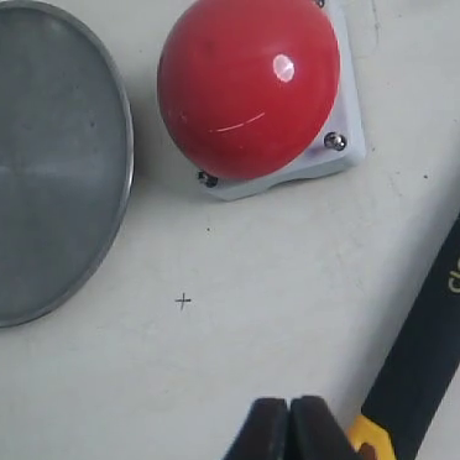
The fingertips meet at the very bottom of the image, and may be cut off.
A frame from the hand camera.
To line up with the red button at pixel <250, 67>, the gripper must shift left.
In the gripper frame, the red button at pixel <250, 67>'s up/down displacement from the approach line is 65 mm up.
In the gripper's forward direction, the gap from the tips to the red button at pixel <250, 67> measures 168 mm.
